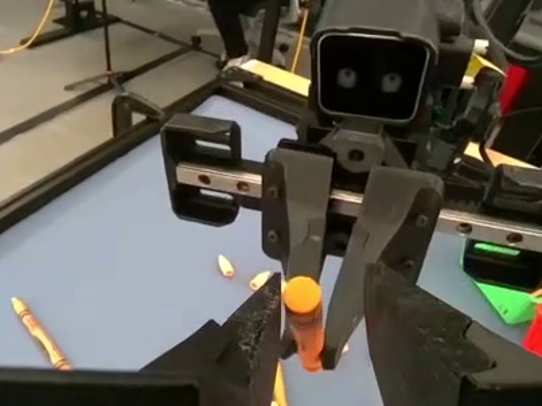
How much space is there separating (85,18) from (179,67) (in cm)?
81.0

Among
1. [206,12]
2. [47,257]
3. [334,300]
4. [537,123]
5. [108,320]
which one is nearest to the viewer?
[334,300]

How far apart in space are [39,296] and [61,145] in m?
1.759

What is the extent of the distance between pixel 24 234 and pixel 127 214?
10.1 cm

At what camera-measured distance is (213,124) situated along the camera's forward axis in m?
0.202

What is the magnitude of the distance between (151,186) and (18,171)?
1.536 m

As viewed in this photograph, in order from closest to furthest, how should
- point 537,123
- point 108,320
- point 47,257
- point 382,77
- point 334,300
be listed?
point 334,300 < point 382,77 < point 108,320 < point 47,257 < point 537,123

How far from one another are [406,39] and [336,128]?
0.047 metres

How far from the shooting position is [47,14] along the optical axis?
2945mm

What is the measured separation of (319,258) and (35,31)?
326.0 cm

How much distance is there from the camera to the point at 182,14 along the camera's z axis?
3.391 meters

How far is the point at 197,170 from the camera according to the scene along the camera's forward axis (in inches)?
8.21

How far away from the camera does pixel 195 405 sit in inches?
1.34

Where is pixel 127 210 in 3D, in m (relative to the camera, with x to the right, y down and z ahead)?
(-0.160, 0.008, 0.485)

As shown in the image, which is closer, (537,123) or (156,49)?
(537,123)

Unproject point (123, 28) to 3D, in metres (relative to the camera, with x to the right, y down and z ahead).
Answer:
(-1.021, -1.200, 3.011)

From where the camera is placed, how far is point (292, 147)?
0.194m

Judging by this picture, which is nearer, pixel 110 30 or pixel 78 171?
pixel 78 171

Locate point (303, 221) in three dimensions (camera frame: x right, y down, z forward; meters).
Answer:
(0.012, 0.007, 0.168)

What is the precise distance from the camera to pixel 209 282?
0.429 meters

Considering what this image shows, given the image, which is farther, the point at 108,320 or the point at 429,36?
the point at 108,320

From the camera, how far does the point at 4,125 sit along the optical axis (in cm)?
200.1

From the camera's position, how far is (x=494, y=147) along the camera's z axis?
975 mm
